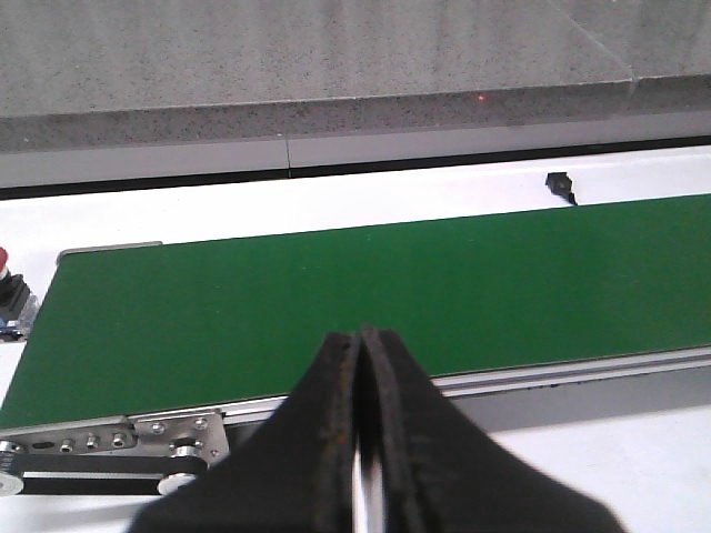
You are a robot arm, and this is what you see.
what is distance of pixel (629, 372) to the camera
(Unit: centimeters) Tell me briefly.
Looking through the camera, pixel (629, 372) is about 35.4 centimeters away.

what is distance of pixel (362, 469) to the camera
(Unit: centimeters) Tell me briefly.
Looking through the camera, pixel (362, 469) is about 11.4 centimeters away.

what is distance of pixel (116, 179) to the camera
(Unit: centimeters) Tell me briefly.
Looking through the camera, pixel (116, 179) is about 60.0 centimeters away.

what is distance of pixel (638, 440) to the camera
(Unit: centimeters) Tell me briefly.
Looking through the camera, pixel (638, 440) is about 37.6 centimeters away.

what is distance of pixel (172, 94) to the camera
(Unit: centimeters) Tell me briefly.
Looking through the camera, pixel (172, 94) is about 55.9 centimeters away.

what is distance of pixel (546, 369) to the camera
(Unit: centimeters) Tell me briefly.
Looking through the camera, pixel (546, 369) is about 34.1 centimeters away.

